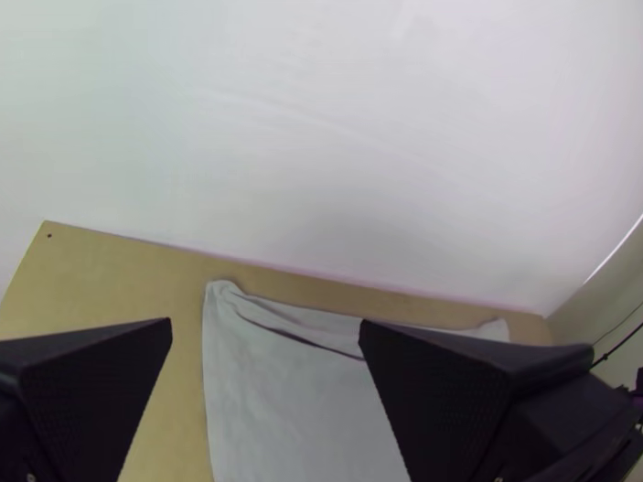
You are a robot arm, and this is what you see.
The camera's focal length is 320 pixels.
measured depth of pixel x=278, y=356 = 0.375 m.
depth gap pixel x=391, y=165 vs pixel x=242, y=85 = 0.102 m.
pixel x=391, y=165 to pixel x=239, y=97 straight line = 0.200 m.
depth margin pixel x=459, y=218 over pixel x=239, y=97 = 0.182 m.
